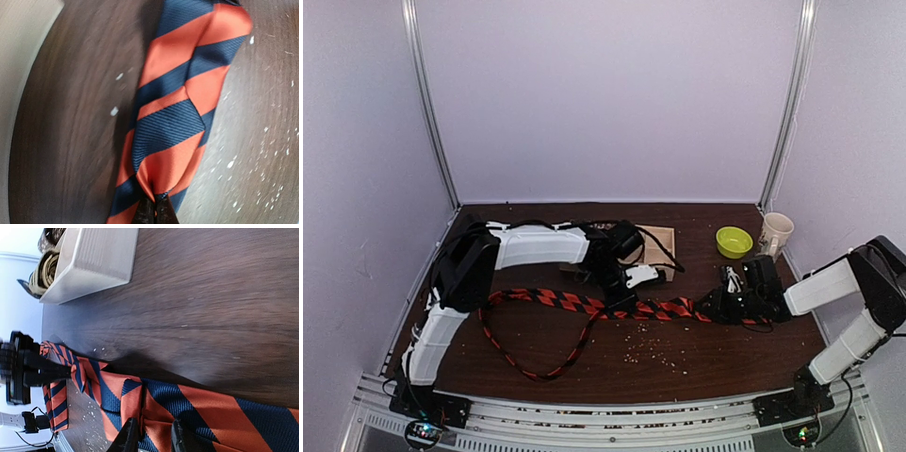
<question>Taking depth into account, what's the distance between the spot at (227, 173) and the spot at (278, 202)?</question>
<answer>Straight line: 9.5 centimetres.</answer>
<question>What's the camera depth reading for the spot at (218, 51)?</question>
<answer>The camera is 8.4 centimetres from the spot at (218, 51).</answer>
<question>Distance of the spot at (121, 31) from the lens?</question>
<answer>About 9.2 centimetres.</answer>
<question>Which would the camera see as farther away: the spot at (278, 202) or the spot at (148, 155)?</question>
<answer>The farther one is the spot at (278, 202).</answer>
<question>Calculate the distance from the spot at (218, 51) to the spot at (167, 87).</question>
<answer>Just about 3.9 centimetres.</answer>
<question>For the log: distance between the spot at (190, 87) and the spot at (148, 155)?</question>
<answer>Looks like 4.6 centimetres.</answer>
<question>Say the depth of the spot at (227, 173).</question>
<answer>Roughly 10.5 centimetres.</answer>
